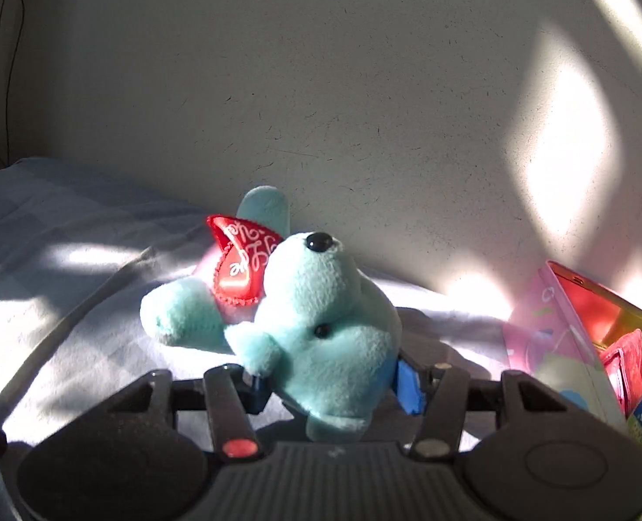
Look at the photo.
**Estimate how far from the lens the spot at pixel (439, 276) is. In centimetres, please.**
25.6

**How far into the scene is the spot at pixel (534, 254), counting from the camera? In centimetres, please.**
22.2

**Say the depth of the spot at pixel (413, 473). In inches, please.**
1.9

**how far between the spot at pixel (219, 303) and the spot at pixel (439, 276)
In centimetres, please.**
19.3

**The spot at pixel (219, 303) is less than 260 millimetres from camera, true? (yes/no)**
Yes.

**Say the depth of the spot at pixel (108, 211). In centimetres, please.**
23.3

